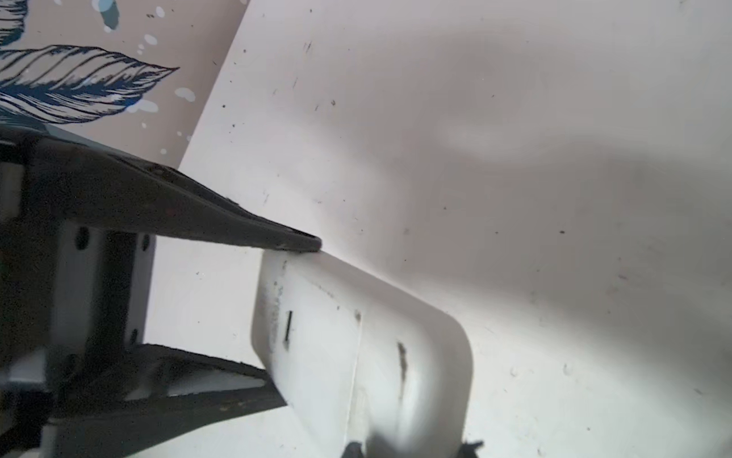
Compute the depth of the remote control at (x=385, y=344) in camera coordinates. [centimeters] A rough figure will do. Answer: The distance between the lens and the remote control at (x=385, y=344) is 9 centimeters.
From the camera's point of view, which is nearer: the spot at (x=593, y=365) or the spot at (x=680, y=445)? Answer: Between the spot at (x=680, y=445) and the spot at (x=593, y=365), the nearer to the camera turns out to be the spot at (x=680, y=445).
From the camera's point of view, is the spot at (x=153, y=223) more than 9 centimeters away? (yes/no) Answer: yes
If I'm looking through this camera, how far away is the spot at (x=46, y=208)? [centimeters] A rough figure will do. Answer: In camera coordinates, the spot at (x=46, y=208) has a depth of 12 centimeters.
